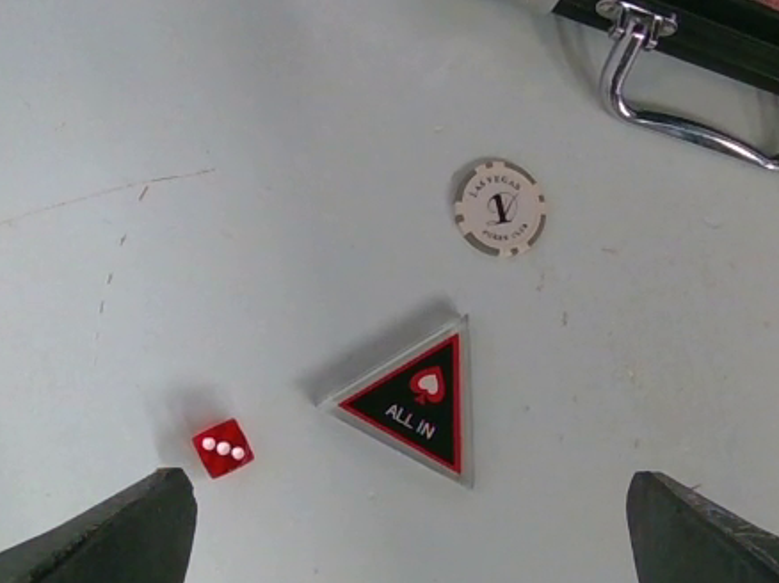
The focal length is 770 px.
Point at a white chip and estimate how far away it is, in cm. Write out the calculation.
Location: (502, 203)
Edge pixels: (461, 183), (540, 235)
Size in pixels = sqrt((540 - 461)^2 + (235 - 183)^2) = 95 px
Actual size ≈ 4.0 cm
Distance from the camera = focal length * actual size / size in pixels = 770 * 4.0 / 95 = 32.4 cm
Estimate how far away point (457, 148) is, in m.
0.319
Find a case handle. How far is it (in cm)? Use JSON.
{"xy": [644, 29], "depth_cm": 30.8}
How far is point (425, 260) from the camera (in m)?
0.314
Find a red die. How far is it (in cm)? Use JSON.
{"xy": [224, 448], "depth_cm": 27.5}
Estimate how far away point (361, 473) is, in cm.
30.3
